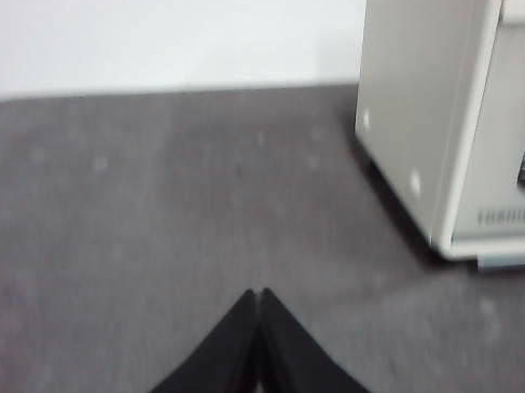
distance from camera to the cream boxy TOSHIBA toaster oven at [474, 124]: 27.0 cm
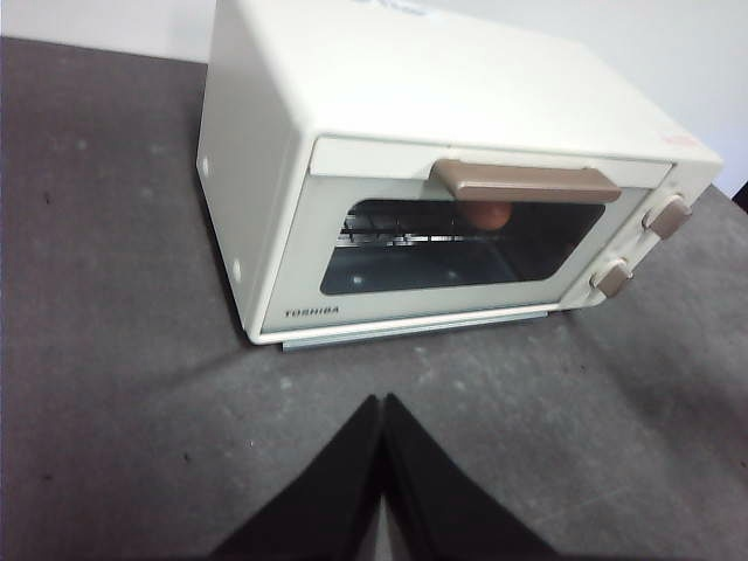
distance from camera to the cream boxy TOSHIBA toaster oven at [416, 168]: 30.1 cm
